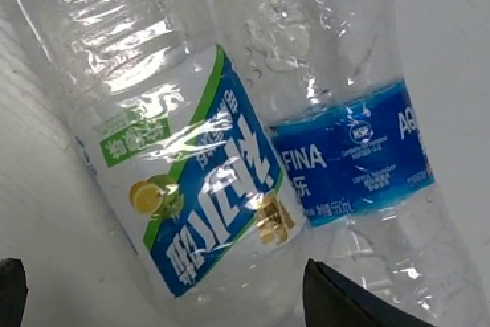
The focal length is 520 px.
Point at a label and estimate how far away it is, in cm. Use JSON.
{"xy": [352, 158], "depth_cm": 18.7}
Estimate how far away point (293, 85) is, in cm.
19.4
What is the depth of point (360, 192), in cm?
18.9
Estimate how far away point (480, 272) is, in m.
0.266
